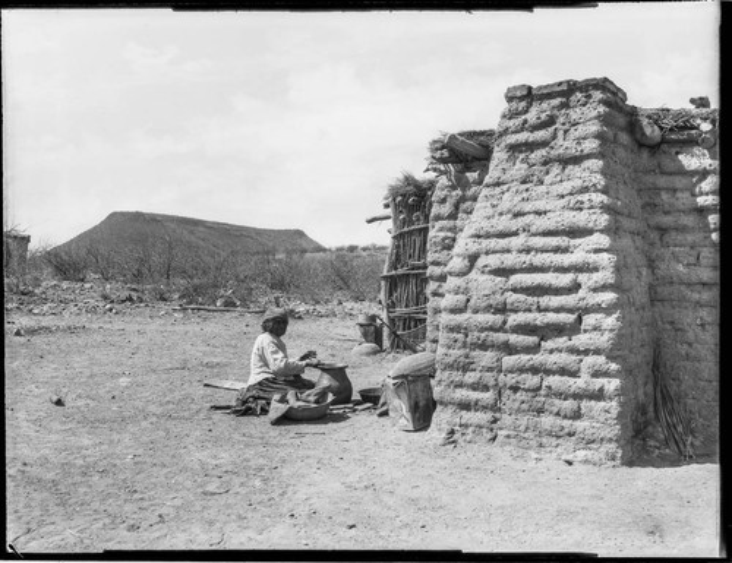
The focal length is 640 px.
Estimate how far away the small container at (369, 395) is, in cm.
701.0
